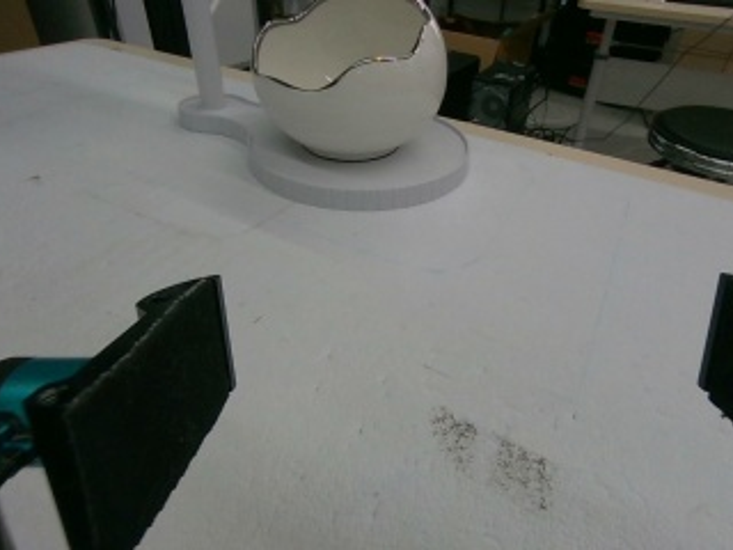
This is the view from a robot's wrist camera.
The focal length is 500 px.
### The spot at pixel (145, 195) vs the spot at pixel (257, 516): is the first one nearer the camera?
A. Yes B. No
B

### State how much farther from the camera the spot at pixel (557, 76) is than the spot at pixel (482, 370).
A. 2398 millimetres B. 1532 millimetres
A

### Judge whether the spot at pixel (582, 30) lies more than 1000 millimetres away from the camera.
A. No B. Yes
B

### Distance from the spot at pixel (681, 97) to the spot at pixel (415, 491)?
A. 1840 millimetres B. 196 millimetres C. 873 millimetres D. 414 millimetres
A

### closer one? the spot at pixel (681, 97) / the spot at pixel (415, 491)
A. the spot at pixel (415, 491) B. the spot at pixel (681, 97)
A

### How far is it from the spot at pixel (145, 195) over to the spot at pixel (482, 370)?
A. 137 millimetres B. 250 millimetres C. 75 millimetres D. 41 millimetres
B

